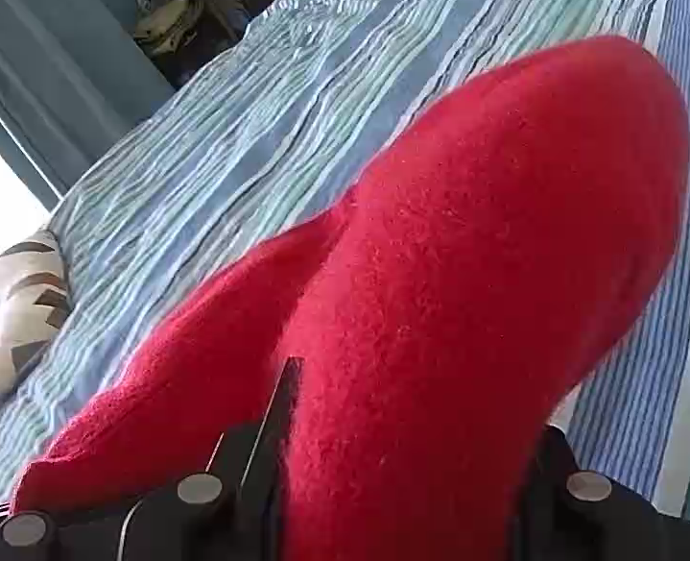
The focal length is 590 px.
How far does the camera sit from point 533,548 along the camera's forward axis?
0.237ft

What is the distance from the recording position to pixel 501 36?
1.997 feet

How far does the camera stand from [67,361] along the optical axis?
2.122 ft

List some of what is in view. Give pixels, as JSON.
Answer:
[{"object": "red garment", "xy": [438, 292]}]

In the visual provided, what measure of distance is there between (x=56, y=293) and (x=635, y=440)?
2.542ft

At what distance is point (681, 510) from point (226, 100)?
40.33 inches

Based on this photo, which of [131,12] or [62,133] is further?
[131,12]

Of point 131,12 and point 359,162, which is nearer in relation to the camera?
point 359,162

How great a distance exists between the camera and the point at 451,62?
2.041 ft

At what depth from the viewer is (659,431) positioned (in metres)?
0.230

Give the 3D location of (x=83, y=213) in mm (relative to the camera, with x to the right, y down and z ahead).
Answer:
(-494, -116, 1029)

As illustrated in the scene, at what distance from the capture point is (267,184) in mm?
664

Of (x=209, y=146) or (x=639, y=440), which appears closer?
(x=639, y=440)

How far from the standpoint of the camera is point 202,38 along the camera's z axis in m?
2.088

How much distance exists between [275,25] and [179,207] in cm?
76.7

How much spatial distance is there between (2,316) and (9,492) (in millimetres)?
334

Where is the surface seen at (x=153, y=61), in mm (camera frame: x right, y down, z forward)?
(-723, -789, 1996)

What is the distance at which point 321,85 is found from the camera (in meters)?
0.800
